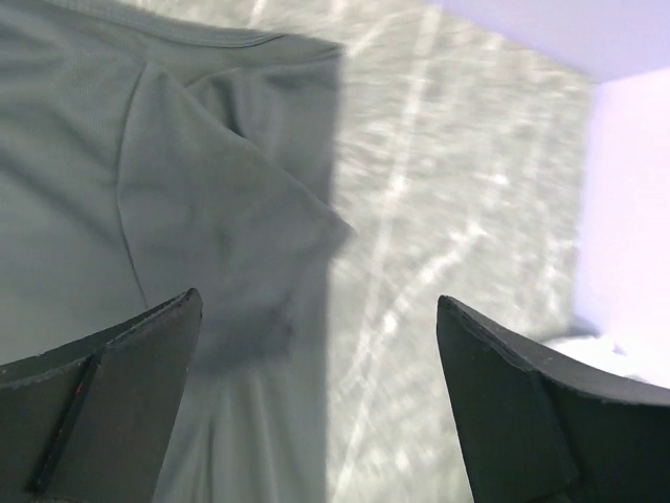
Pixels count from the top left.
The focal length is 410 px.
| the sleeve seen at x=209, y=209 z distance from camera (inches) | 10 |
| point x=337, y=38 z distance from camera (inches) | 11 |
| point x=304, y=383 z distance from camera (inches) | 12 |
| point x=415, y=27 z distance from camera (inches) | 13 |
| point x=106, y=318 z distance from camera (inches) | 9 |
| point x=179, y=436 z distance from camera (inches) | 10 |
